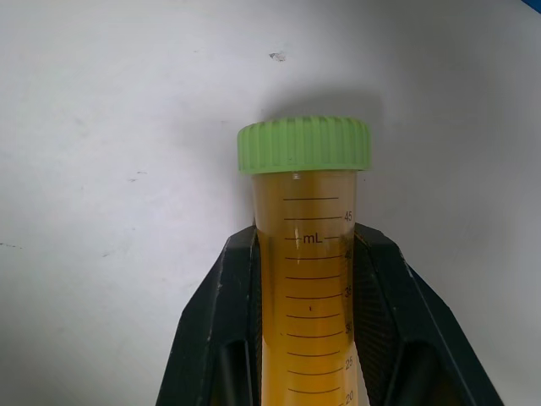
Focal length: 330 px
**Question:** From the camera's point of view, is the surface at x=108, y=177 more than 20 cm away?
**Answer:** No.

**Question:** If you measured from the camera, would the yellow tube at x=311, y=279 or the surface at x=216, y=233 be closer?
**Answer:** The yellow tube at x=311, y=279.

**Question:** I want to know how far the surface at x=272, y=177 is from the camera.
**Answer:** 8.0 cm.

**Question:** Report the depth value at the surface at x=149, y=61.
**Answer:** 9.7 cm.

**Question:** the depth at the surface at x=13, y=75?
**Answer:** 9.7 cm.

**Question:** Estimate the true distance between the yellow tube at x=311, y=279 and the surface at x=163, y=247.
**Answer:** 4.9 cm.

